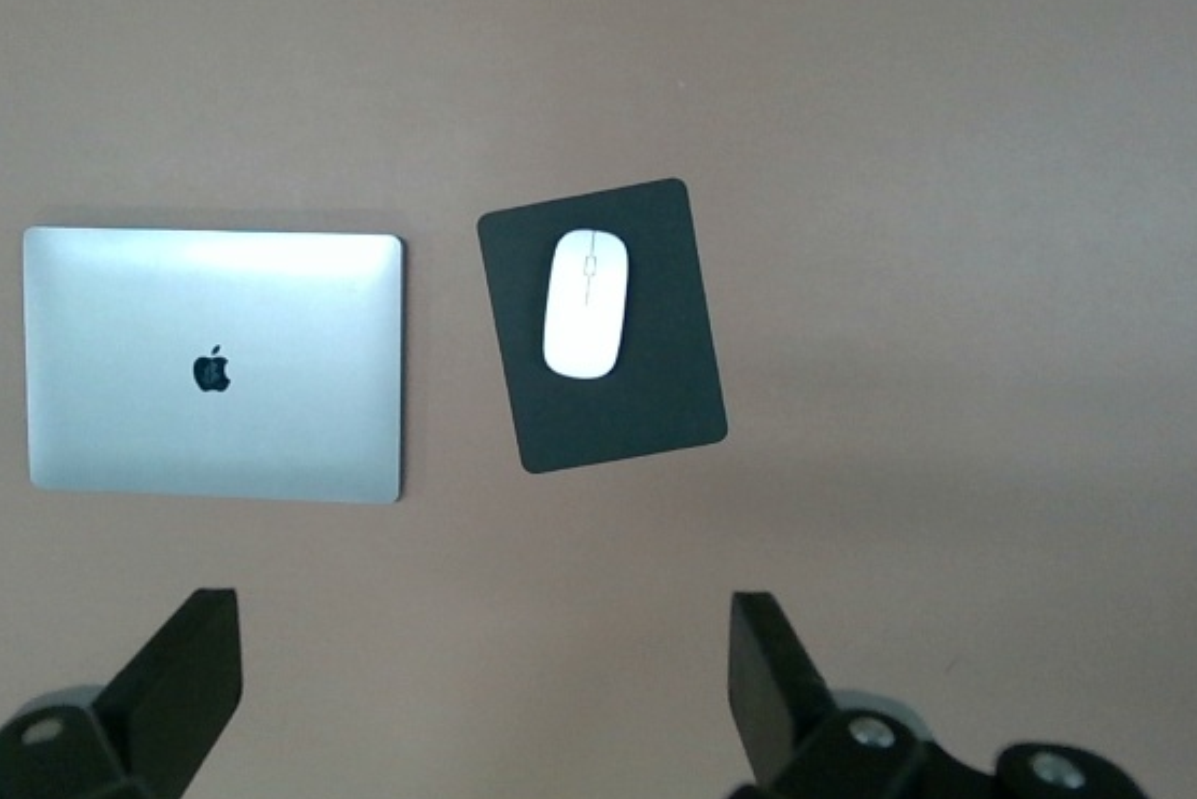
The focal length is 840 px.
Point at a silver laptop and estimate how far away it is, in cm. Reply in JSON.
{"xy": [207, 362], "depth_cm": 65.5}
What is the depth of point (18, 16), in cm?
64.8
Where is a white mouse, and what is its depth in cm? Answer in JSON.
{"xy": [584, 311], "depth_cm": 62.4}
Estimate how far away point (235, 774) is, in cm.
68.9
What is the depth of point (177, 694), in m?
0.125
